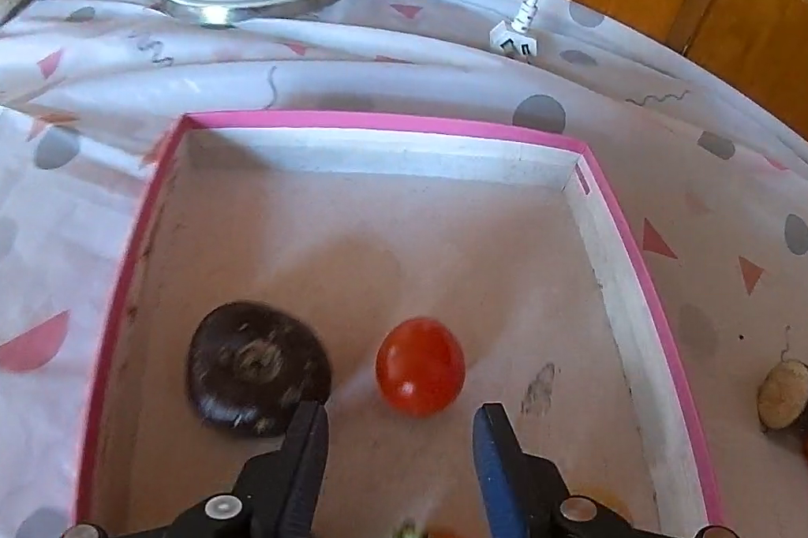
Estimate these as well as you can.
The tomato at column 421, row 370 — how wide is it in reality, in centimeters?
2.6 centimeters

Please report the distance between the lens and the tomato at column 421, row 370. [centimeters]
13.3 centimeters

